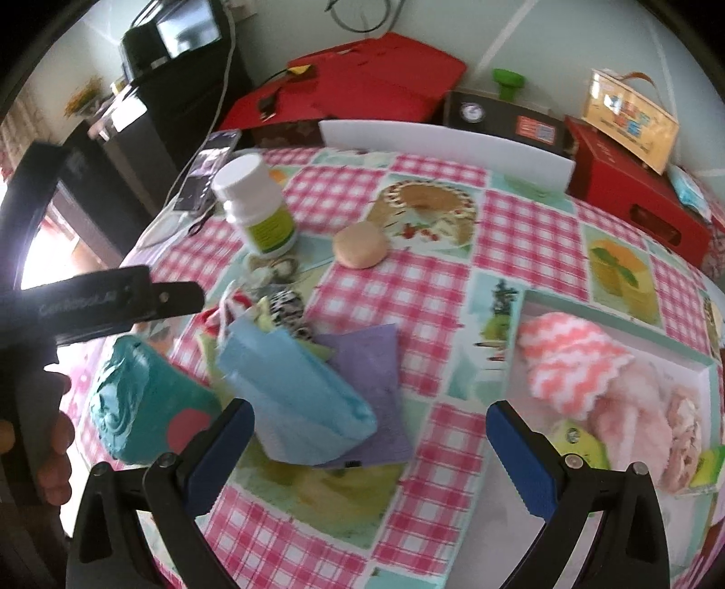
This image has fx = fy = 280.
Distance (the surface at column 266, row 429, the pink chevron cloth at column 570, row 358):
18.8 centimeters
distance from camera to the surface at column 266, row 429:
13.8 centimeters
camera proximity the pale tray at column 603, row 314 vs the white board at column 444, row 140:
The pale tray
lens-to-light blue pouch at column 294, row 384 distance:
12.5 centimeters
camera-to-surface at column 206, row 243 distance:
29.6 centimeters
